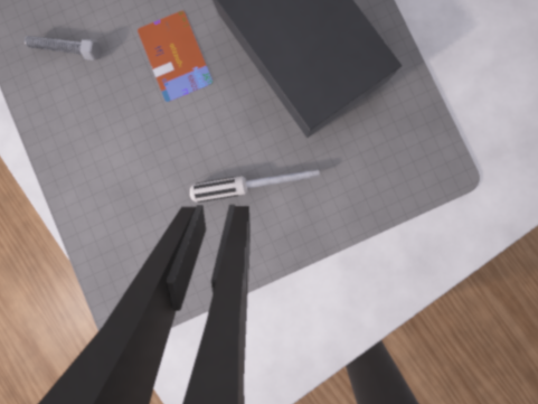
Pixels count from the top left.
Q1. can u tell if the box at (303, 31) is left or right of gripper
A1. Right, judging by the image.

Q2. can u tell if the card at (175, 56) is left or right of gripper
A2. Left, judging by the image.

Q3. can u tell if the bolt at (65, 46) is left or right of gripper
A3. Left, judging by the image.

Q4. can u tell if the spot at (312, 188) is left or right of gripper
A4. Right, judging by the image.

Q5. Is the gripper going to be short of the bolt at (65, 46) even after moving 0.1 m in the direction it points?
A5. Yep.

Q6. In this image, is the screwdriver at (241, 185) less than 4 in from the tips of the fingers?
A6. Nope.

